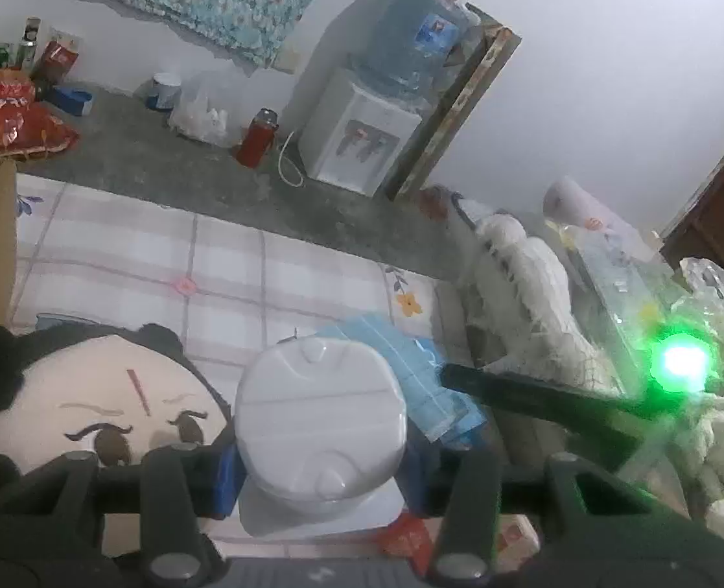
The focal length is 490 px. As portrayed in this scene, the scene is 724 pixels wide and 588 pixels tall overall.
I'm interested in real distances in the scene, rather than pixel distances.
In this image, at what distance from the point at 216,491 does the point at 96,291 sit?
0.34 m

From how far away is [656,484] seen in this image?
0.40 meters

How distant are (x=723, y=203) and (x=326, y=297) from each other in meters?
2.89

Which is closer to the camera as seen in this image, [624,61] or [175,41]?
[175,41]

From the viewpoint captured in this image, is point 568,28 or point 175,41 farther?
point 568,28

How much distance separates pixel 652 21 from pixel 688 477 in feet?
6.85

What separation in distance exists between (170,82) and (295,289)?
1345 millimetres

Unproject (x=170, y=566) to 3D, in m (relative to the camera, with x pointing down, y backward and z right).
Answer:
(0.039, -0.058, -0.027)

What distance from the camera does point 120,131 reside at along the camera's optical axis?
1.31m

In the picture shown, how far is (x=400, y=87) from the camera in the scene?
151.4 cm

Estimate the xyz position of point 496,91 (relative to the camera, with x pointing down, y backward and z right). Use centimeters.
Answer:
(-81.5, -179.5, 55.2)

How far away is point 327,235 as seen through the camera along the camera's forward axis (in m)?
1.48

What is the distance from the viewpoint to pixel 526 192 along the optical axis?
2174mm

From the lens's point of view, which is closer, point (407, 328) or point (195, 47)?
point (407, 328)

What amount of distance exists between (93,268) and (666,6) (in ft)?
7.86

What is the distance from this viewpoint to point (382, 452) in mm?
110

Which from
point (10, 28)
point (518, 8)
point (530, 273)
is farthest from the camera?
point (518, 8)

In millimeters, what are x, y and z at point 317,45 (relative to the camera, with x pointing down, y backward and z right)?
(-878, -1557, -141)

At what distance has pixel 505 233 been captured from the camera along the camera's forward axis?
0.59 meters

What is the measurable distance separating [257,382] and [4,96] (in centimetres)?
131.0

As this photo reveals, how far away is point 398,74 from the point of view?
1478mm

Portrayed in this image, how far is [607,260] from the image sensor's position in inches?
25.11

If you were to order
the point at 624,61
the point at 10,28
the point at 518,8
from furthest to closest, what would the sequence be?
the point at 624,61 > the point at 518,8 > the point at 10,28
